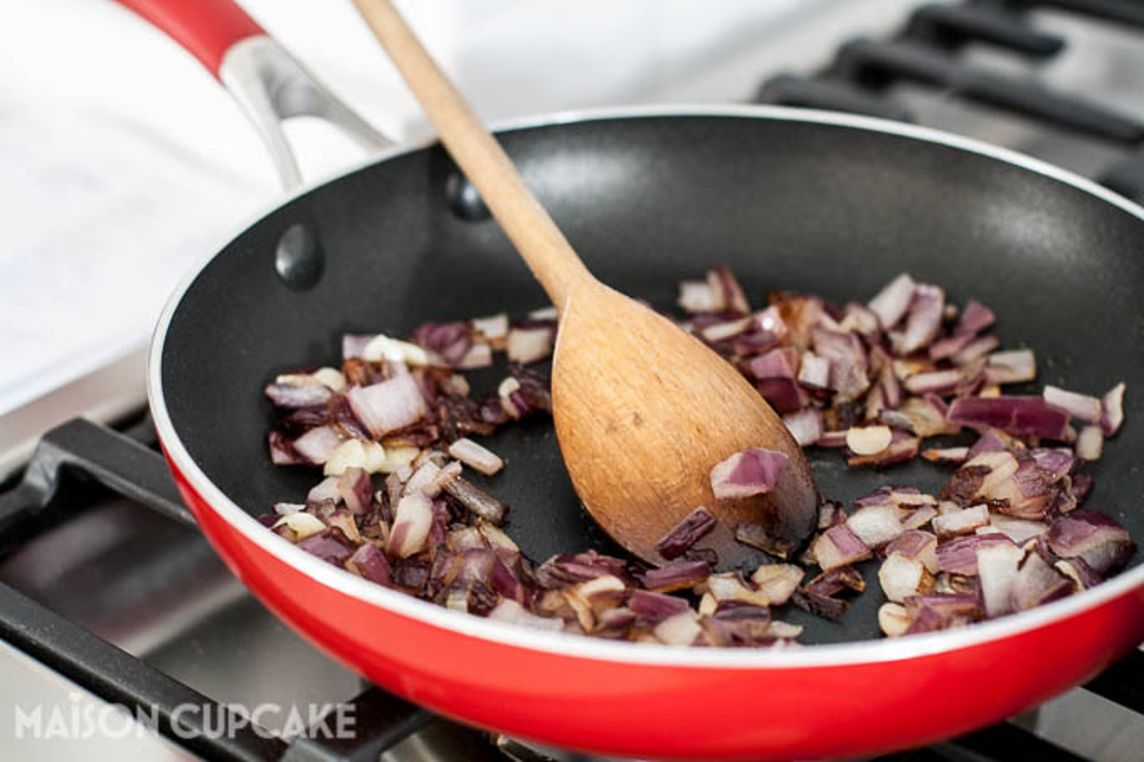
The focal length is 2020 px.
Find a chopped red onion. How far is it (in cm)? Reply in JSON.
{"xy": [1011, 414], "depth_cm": 46.0}
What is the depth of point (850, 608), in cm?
41.9
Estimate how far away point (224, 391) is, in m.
0.450
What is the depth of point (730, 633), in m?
0.385
